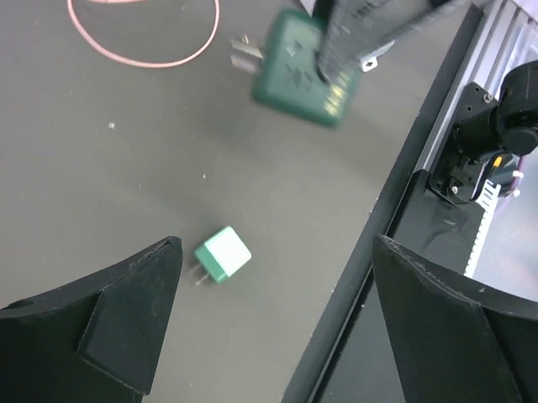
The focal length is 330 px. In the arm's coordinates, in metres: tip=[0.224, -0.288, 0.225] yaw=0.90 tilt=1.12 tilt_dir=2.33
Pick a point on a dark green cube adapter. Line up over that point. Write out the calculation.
Dark green cube adapter: at (288, 83)
Going straight down, the gripper lands at: (223, 263)
Error right in the image: about 0.012 m
Error up in the image: about 0.094 m
Image right, in the arm's axes = (cos(yaw), sin(yaw)) = (cos(0.90), sin(0.90)) = (0.622, 0.783)
Image up, in the arm's axes = (-sin(yaw), cos(yaw)) = (-0.783, 0.622)
Move = error right * image right + error up * image up = 0.012 * (0.622, 0.783) + 0.094 * (-0.783, 0.622) = (-0.066, 0.068) m
Goal = tip + move = (0.224, -0.288) + (-0.066, 0.068) = (0.158, -0.220) m
Length of the move = sqrt((-0.066)^2 + 0.068^2) = 0.095 m
Lined up before the move (within 0.02 m)? 0.095 >= 0.02, so no
